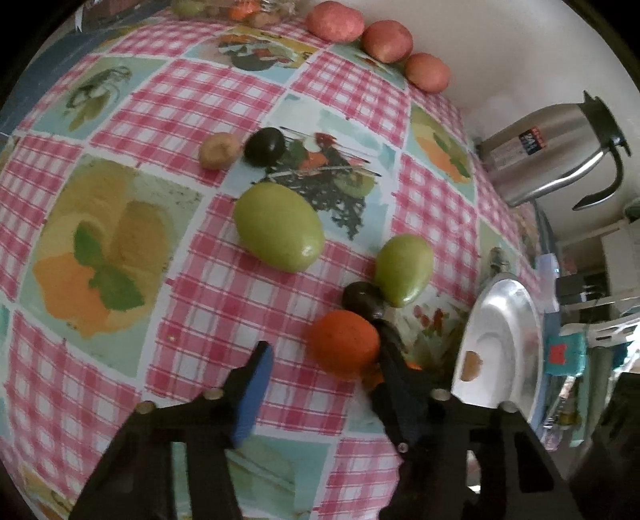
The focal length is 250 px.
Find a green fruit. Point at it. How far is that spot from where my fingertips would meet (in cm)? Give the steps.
Where the fingertips would meet: at (323, 345), depth ≈ 13.1 cm
Green fruit: at (279, 226), depth ≈ 11.3 cm
Ahead = object depth - fingertip depth = 11.3 - 13.1 = -1.8 cm
Right of the fingertips ≈ -2.1 cm
Down from the fingertips ≈ -6.1 cm
Distance = √(ahead² + right² + down²) = √((-1.8)² + (-2.1)² + (-6.1)²) = 6.7 cm
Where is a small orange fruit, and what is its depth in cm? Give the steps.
Pixel: (343, 342)
Edges: (320, 319), (367, 367)
Span in pixels = √((367 - 320)² + (367 - 319)²) = 67 px
True span ≈ 3.4 cm
Distance from the camera = focal length · true span / span in pixels = 250 · 3.4 / 67 = 12.7 cm
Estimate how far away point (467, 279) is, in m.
0.218
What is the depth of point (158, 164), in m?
0.120
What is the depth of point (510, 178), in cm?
27.3
